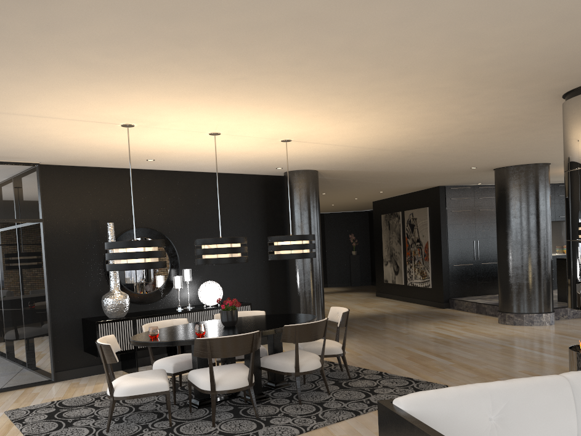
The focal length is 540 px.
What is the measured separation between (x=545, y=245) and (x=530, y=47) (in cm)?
640

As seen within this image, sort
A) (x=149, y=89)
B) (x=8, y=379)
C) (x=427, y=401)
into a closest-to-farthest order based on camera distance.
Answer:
(x=427, y=401) < (x=149, y=89) < (x=8, y=379)

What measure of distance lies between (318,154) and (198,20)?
14.3 ft

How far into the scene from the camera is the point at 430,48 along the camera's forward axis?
3.50 metres

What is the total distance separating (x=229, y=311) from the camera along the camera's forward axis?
5473mm

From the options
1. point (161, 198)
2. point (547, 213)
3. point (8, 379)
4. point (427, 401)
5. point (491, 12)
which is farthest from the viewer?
point (547, 213)

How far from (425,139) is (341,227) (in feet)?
44.4

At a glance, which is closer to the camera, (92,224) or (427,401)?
(427,401)

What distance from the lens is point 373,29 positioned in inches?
124

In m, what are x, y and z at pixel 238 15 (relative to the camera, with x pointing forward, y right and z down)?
(2.88, -0.26, -1.02)

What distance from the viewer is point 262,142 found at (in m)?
6.21

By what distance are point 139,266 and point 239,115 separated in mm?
1596

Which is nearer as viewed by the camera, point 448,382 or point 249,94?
point 249,94

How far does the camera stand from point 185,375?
666 centimetres

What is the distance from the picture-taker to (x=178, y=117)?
4909 millimetres

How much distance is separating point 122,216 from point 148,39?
4.66m

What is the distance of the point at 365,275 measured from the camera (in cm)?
1988

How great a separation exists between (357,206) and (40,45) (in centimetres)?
1469

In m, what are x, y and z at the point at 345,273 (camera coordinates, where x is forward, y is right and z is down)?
(19.92, 2.04, 2.04)

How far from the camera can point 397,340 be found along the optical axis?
27.5 feet

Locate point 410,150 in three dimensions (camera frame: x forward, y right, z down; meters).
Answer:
(7.28, 1.58, -0.88)

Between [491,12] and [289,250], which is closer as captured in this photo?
[491,12]

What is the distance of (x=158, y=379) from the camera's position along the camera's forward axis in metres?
4.72
